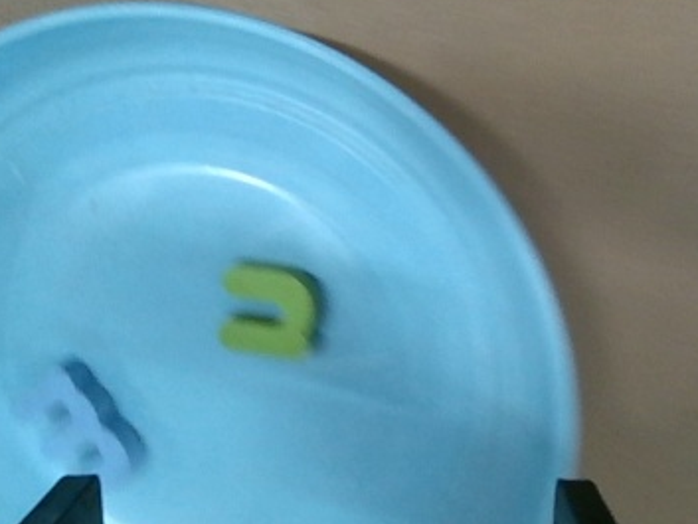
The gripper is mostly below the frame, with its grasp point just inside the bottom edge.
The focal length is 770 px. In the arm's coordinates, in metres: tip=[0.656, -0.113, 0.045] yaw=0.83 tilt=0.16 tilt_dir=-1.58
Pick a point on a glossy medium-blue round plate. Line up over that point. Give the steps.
Glossy medium-blue round plate: pixel (157, 248)
Spot straight below the gripper: (355, 435)
Gap right in the image: about -0.052 m
Gap up in the image: about 0.050 m
Image right, in the arm's axes = (cos(yaw), sin(yaw)) = (cos(0.83), sin(0.83)) = (0.675, 0.738)
Image up, in the arm's axes = (-sin(yaw), cos(yaw)) = (-0.738, 0.675)
Move = gap right * image right + gap up * image up = -0.052 * (0.675, 0.738) + 0.050 * (-0.738, 0.675) = (-0.072, -0.005) m
Target = tip + move = (0.656, -0.113) + (-0.072, -0.005) = (0.584, -0.118) m
Distance to move = sqrt((-0.072)^2 + (-0.005)^2) = 0.072 m
Lined up already (within 0.02 m)? 0.072 >= 0.02, so no
